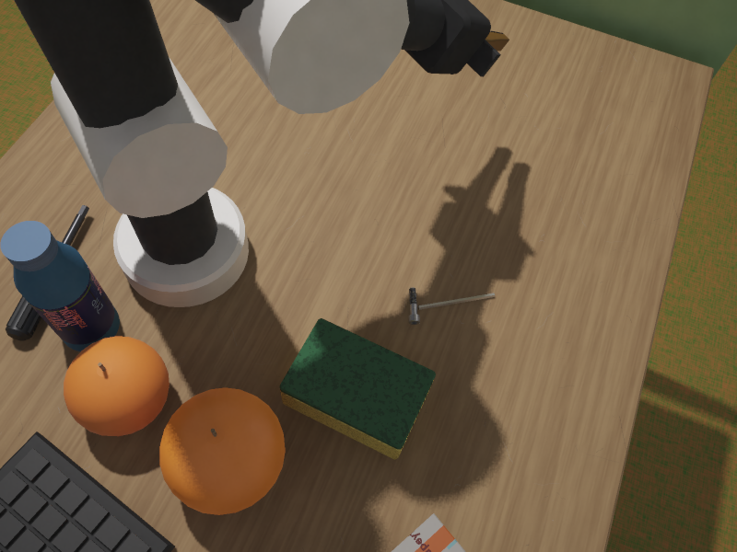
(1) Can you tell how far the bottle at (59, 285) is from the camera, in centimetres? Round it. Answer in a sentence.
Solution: I'd say 43 cm.
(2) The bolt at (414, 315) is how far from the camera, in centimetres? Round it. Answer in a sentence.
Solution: It's about 54 cm away.
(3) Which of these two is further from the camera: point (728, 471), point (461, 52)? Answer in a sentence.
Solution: My answer is point (728, 471).
